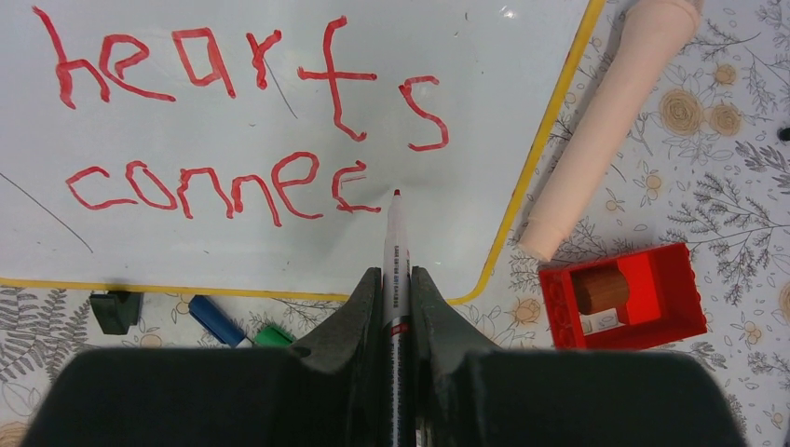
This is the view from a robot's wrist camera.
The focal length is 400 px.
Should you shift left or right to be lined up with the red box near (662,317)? Right, judging by the image.
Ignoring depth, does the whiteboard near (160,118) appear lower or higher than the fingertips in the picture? The whiteboard near (160,118) is higher in the picture.
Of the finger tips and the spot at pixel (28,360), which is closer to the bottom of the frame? The spot at pixel (28,360) is closer to the bottom edge than the finger tips.
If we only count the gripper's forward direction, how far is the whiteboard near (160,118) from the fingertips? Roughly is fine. Looks like 6 cm.
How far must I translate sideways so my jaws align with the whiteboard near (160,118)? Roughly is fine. It's 10 cm to the left.
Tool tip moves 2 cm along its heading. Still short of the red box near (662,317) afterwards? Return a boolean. true
